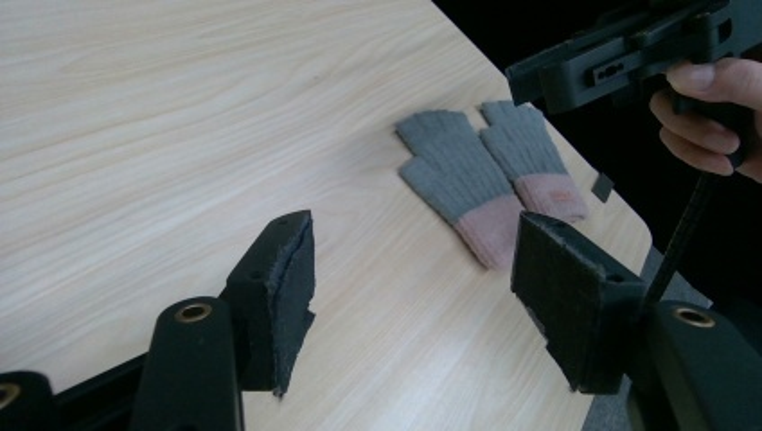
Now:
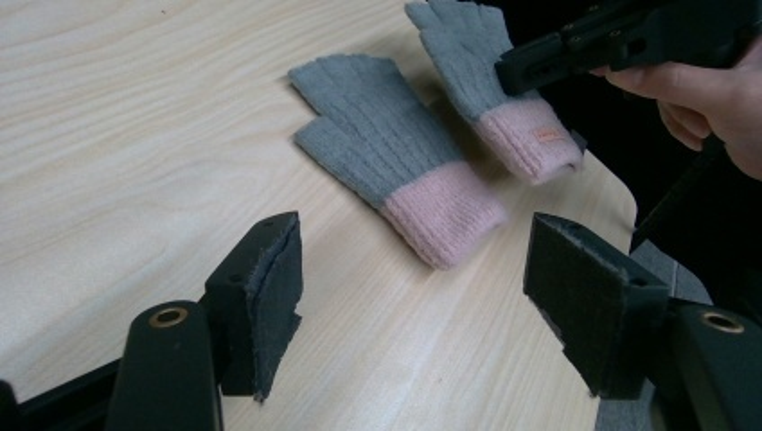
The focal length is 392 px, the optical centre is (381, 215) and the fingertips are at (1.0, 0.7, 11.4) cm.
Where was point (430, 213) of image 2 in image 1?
[489, 230]
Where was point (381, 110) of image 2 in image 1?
[457, 153]
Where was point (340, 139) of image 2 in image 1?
[429, 173]
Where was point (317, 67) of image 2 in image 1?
[414, 119]
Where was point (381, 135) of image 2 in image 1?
[457, 172]
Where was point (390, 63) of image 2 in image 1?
[463, 116]
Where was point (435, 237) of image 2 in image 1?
[492, 247]
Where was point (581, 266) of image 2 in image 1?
[563, 263]
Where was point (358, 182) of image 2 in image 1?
[441, 205]
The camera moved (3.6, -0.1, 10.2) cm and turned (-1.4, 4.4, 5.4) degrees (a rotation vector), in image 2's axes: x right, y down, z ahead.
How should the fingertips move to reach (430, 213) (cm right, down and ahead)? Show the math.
In image 1: (489, 230)
Lens distortion: small
Corrected for the turn = (489, 230) rotated by (1.4, -4.4, -5.4) degrees = (458, 212)
Shift in x = 458 - 430 = 28 px
Pixels from centre = 458 - 381 = 77 px
Depth = (focal length * move right - pixels from centre * move ahead) / shift = (392 * 3.6 - 77 * 10.2) / 28 = (1411.2 - 785.4) / 28 = 625.8 / 28 = 22.3 cm
Right of the camera = (x - centre x) * depth / focal length = (430 - 381) * 22.3 / 392 = 2.8 cm
Down from the camera = (y - centre y) * depth / focal length = (213 - 215) * 22.3 / 392 = -0.1 cm
Offset = (right, down, depth) - fingertips = (2.8, -0.1, 22.3) - (1.0, 0.7, 11.4) = (1.8, -0.8, 10.9) cm
Between the fingers? no
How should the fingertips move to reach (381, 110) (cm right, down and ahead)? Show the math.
In image 1: (457, 153)
Lens distortion: small
Corrected for the turn = (457, 153) rotated by (1.4, -4.4, -5.4) degrees = (420, 138)
Shift in x = 420 - 381 = 39 px
Pixels from centre = 420 - 381 = 39 px
Depth = (focal length * move right - pixels from centre * move ahead) / shift = (392 * 3.6 - 39 * 10.2) / 39 = (1411.2 - 397.8) / 39 = 1013.4 / 39 = 26.0 cm
Right of the camera = (x - centre x) * depth / focal length = (381 - 381) * 26.0 / 392 = 0.0 cm
Down from the camera = (y - centre y) * depth / focal length = (110 - 215) * 26.0 / 392 = -7.0 cm
Offset = (right, down, depth) - fingertips = (0.0, -7.0, 26.0) - (1.0, 0.7, 11.4) = (-1.0, -7.7, 14.6) cm
Between the fingers? no
